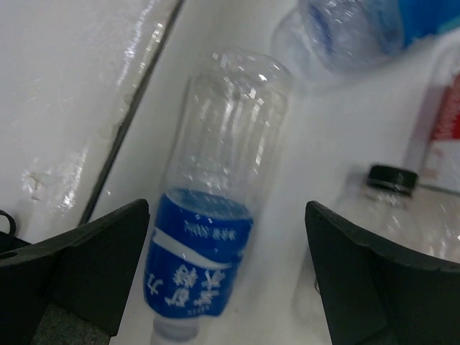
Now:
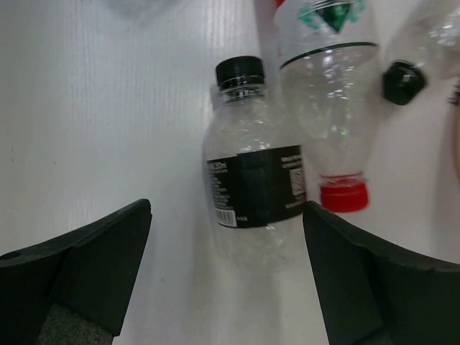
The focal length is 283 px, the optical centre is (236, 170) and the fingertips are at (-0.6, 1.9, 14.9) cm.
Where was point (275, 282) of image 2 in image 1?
out of view
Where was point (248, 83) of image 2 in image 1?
[393, 191]
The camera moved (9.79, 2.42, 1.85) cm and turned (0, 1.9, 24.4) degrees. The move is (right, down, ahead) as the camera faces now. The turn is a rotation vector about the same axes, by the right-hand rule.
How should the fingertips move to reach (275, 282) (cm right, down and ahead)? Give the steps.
Match in image 1: out of view, so can't triangulate
Depth ≈ 22.5 cm
Right of the camera = (x - centre x) · depth / focal length = (275 - 236) · 22.5 / 283 = 3.1 cm
Down from the camera = (y - centre y) · depth / focal length = (282 - 170) · 22.5 / 283 = 8.9 cm
From the fingertips = (right, down, depth) - fingertips = (3.1, 8.9, 22.5) - (-0.6, 1.9, 14.9) = (3.7, 7.0, 7.6) cm
Between the fingers? no
